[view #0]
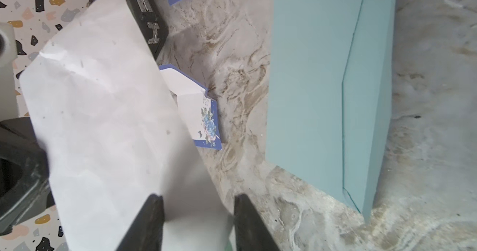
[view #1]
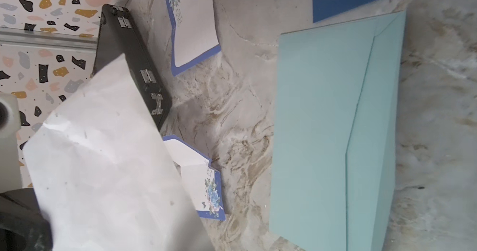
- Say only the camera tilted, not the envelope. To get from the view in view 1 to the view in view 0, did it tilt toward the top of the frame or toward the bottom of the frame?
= toward the bottom of the frame
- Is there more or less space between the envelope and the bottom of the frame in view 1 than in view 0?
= less
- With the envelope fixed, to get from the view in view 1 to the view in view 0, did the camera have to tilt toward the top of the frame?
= no
